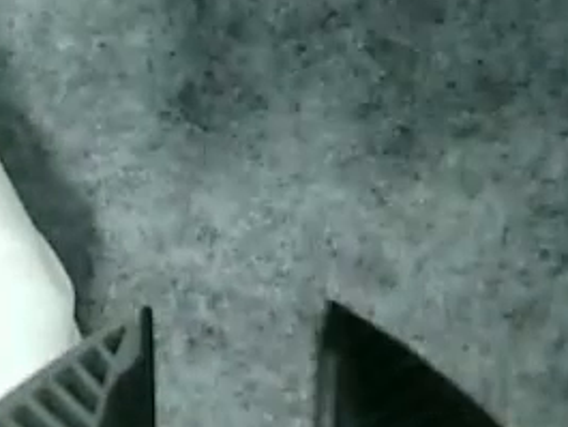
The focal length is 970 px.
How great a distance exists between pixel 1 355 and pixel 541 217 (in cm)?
8.6

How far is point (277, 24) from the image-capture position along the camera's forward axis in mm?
141

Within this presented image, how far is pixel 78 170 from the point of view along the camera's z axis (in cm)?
14.8

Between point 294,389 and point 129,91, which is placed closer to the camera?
point 129,91

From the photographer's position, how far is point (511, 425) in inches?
6.83

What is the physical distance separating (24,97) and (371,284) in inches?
2.47

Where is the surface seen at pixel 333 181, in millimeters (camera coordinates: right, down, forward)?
(8, -5, 151)

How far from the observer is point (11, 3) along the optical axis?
137 millimetres

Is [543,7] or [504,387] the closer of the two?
[543,7]

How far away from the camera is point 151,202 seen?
15.1 cm

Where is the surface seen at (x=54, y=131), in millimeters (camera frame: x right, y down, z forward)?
(-35, -12, 145)

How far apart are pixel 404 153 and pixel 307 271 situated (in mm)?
25

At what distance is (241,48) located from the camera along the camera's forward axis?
0.142 m

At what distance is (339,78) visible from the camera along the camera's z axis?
0.145 meters

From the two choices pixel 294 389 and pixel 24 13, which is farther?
pixel 294 389

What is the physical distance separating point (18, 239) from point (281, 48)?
47mm

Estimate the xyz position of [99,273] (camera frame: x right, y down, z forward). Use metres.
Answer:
(-0.030, 0.010, 0.156)

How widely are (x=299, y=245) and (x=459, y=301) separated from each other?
2.9 cm

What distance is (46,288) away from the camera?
0.461 feet

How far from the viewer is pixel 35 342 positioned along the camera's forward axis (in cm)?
14.3
